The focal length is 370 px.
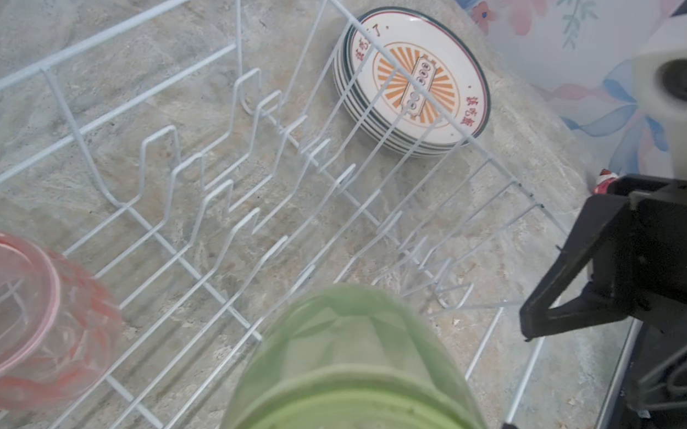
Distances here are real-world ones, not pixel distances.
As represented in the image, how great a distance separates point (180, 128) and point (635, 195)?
0.339 m

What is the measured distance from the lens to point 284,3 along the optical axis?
0.449 metres

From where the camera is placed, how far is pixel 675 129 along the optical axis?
159mm

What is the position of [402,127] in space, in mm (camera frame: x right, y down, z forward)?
(60, -83, 389)

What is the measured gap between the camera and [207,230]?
0.314 m

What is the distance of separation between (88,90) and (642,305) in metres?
0.425

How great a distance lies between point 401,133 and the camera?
1.243 ft

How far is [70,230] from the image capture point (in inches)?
10.94

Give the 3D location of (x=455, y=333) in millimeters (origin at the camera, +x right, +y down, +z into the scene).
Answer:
(111, 112, 362)

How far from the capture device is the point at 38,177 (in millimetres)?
284

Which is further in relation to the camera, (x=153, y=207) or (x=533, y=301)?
(x=153, y=207)

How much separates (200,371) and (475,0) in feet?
2.084

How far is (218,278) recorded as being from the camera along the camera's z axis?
302 millimetres

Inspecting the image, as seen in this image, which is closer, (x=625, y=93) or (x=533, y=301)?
(x=533, y=301)

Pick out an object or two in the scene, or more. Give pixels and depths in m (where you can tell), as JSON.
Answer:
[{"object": "stacked plates", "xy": [422, 75]}, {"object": "green tumbler", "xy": [353, 417], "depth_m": 0.065}]

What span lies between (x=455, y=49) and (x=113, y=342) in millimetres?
454

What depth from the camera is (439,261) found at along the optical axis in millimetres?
387
